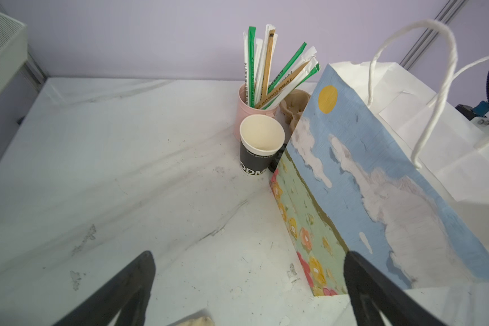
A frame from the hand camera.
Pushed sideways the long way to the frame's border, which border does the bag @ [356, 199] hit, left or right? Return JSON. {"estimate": "left"}
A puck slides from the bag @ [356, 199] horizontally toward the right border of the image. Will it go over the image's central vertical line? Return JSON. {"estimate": "no"}
